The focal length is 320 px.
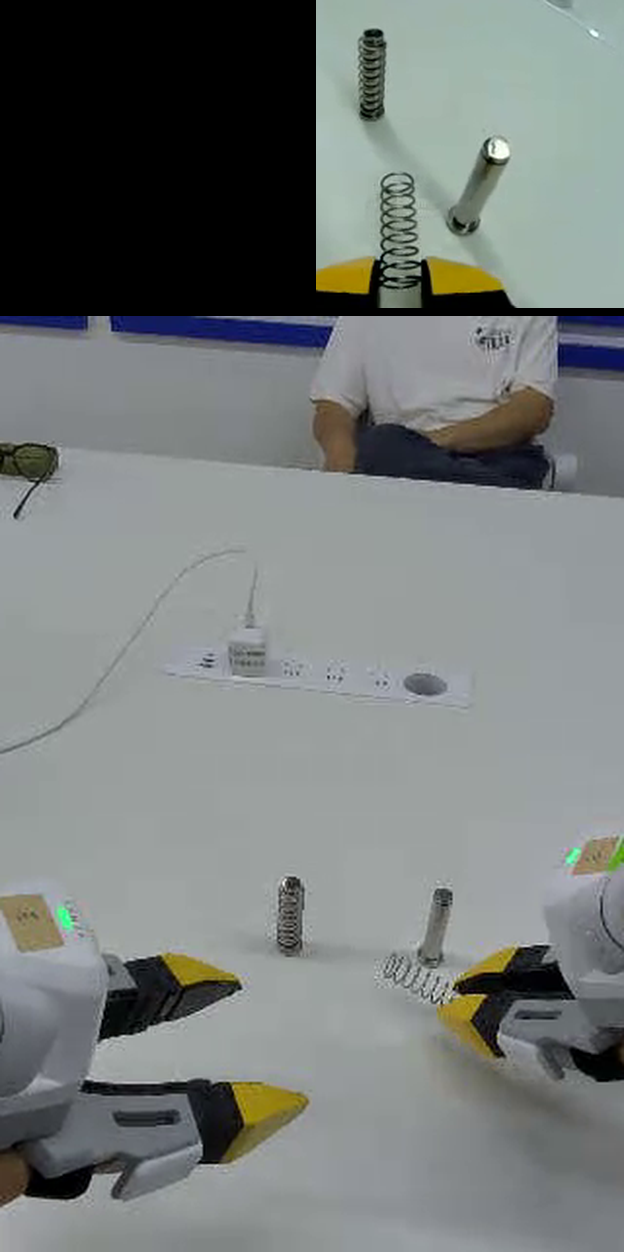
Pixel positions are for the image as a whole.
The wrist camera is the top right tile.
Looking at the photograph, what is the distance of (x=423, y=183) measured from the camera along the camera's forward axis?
17.1cm

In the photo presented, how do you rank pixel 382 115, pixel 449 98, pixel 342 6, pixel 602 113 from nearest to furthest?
1. pixel 382 115
2. pixel 449 98
3. pixel 602 113
4. pixel 342 6

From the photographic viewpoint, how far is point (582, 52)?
32.2cm

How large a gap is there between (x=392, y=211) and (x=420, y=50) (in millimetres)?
149

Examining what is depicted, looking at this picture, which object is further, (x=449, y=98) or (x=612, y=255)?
(x=449, y=98)

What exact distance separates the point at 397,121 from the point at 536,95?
11.4 cm

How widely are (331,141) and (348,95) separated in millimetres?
42

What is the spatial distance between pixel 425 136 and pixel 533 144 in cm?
7.2

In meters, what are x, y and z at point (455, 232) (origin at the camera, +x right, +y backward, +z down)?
(-0.006, -0.156, 0.039)

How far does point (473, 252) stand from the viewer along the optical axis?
0.499 ft

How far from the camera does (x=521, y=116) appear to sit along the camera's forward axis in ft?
0.743

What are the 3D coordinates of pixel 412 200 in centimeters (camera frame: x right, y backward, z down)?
(-2.9, -16.2, 2.4)

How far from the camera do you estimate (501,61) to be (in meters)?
0.269

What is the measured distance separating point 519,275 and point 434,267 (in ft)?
0.200

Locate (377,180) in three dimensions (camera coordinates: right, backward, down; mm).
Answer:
(-48, -164, 15)

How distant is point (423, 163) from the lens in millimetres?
179

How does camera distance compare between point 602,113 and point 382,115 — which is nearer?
point 382,115

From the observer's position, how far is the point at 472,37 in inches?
11.31

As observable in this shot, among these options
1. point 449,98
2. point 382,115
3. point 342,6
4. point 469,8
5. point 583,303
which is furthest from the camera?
point 469,8

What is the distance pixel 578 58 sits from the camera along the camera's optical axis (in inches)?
12.17

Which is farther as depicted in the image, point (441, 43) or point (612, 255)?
point (441, 43)

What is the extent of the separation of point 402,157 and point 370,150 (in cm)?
1.9

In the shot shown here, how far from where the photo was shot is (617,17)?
0.444 m
